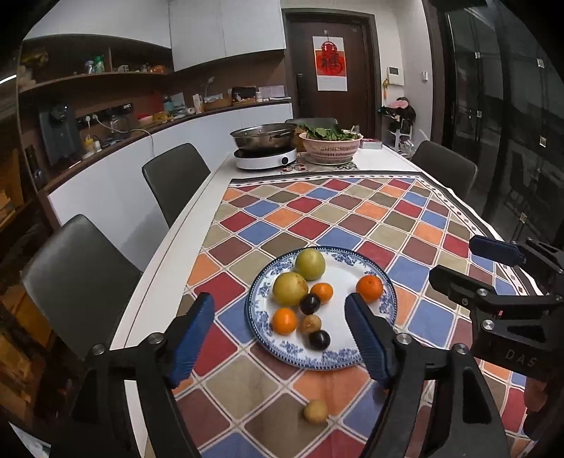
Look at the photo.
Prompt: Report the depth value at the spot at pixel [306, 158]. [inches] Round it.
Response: 32

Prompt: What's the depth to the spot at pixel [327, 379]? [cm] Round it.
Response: 21

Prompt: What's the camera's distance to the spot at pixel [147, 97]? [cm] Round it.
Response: 139

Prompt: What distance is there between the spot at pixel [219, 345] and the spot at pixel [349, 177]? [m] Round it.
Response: 0.62

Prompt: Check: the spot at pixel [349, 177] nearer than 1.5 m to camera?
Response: yes

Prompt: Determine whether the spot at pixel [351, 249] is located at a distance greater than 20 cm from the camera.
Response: yes

